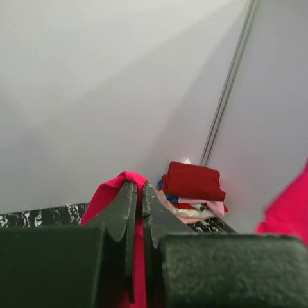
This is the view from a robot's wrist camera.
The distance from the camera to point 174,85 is ninety-seven centimetres.
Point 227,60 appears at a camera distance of one hundred six centimetres.
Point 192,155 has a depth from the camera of one hundred twenty-one centimetres.
